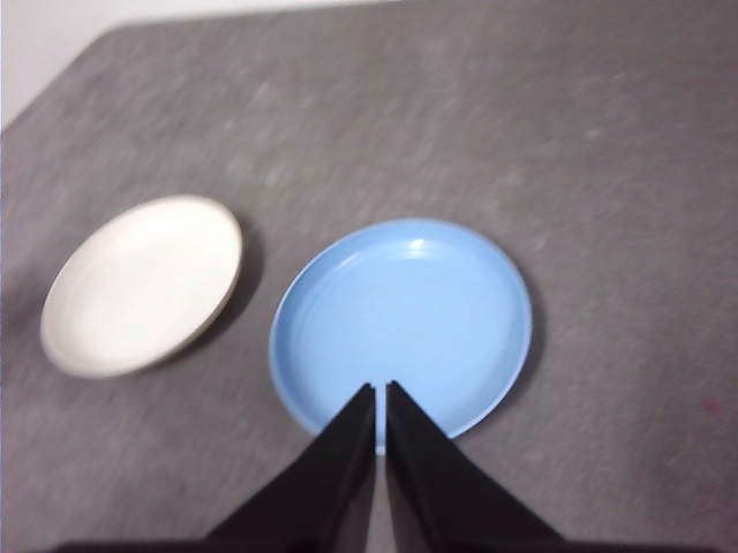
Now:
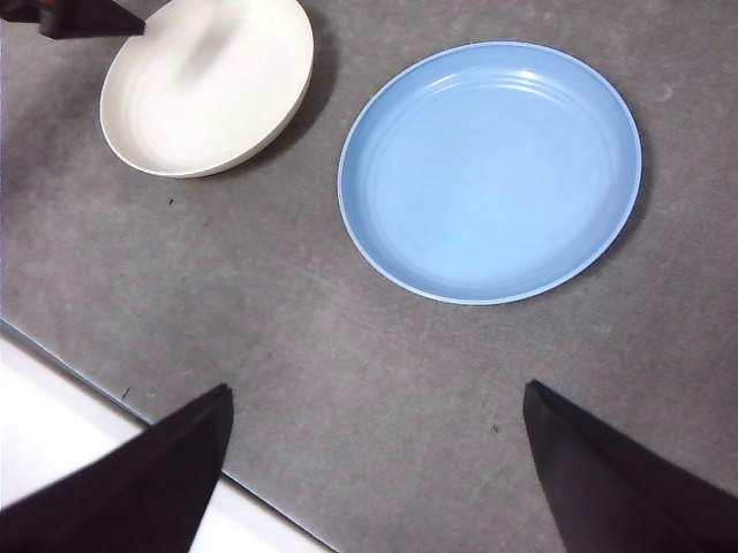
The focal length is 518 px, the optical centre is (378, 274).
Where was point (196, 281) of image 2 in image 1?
[136, 475]
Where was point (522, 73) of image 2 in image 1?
[418, 244]
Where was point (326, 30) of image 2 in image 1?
[253, 229]
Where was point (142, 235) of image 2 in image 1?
[81, 436]
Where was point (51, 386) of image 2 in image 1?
out of view
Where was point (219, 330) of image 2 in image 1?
[161, 524]
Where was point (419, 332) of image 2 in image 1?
hidden
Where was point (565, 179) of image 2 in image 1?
[472, 323]
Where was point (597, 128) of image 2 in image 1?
[489, 278]
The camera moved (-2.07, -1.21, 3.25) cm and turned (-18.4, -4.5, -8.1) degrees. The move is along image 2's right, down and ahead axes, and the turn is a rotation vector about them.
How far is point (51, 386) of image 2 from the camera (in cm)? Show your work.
Same point in image 1: out of view, so can't triangulate
Depth by eye ≈ 40.4 cm
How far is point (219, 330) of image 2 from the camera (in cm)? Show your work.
Same point in image 1: (161, 524)
Lens distortion: small
Without the rotation = (161, 524) rotated by (18.4, 4.5, 8.1) degrees = (205, 311)
Shift in y = 311 - 330 = -19 px
Pixels from centre = 311 - 274 = 37 px
Depth = (focal length × move down - pixels from centre × move ahead) / shift = (518 × (-1.21) - 37 × 3.25) / (-19) = (-626.78 - 120.25) / (-19) = -747.03 / (-19) = 39.3 cm
